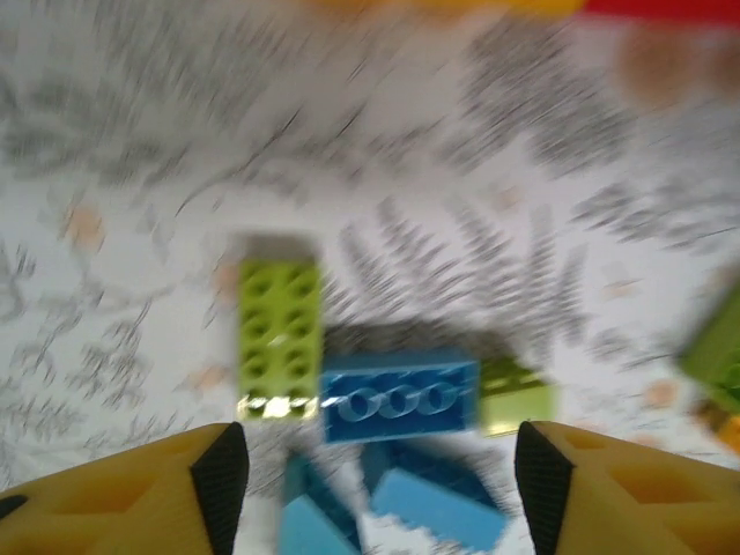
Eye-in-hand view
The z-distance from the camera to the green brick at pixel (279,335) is 6.8 in.
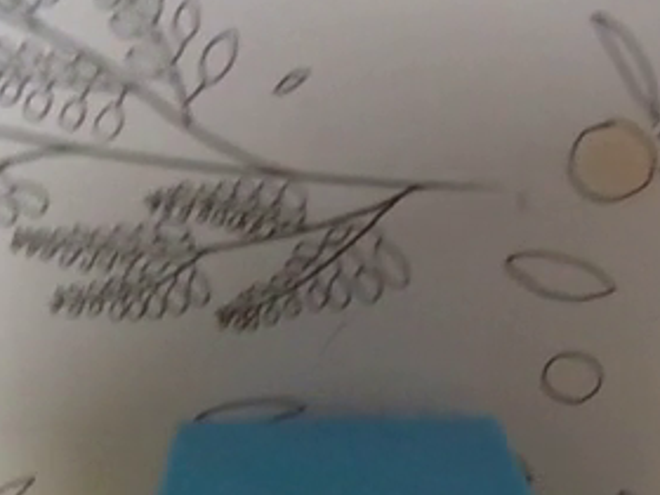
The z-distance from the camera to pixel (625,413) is 3.7 in.
